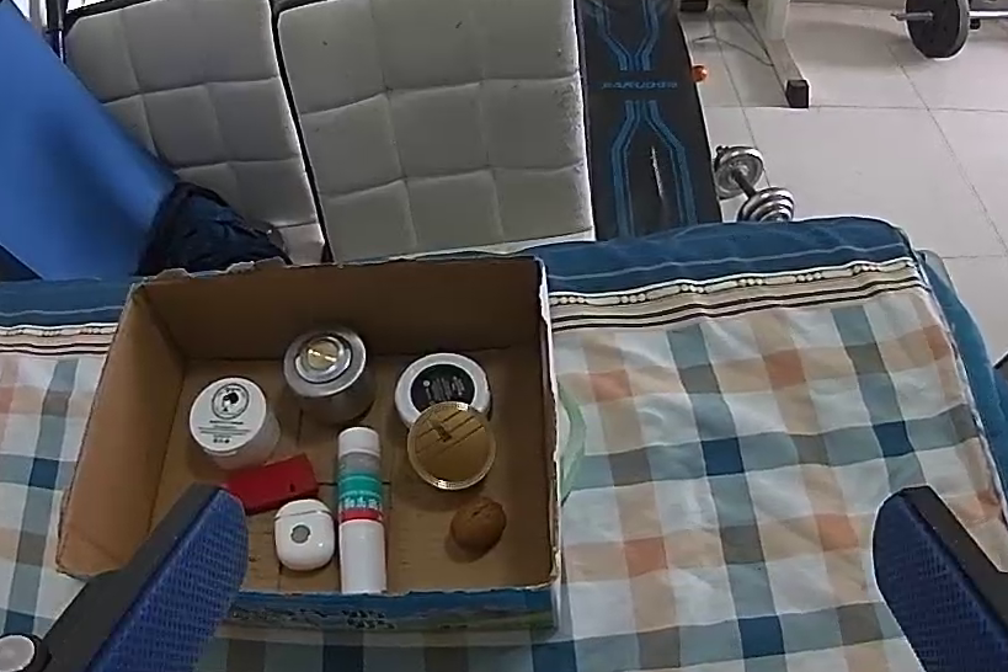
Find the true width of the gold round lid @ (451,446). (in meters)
0.063
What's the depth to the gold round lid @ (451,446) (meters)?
0.533
